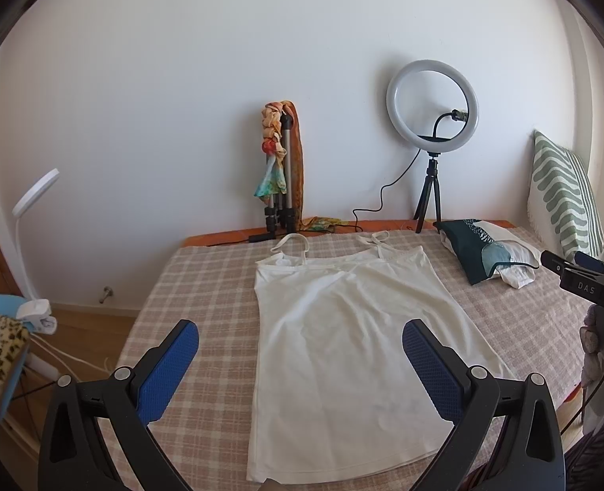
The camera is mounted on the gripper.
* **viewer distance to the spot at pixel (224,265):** 51.0 cm
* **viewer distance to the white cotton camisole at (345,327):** 34.5 cm
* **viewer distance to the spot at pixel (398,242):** 56.8 cm
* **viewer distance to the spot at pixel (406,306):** 37.4 cm
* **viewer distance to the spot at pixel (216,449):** 18.8 cm
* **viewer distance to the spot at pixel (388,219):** 69.3 cm
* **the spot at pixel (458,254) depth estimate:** 45.7 cm
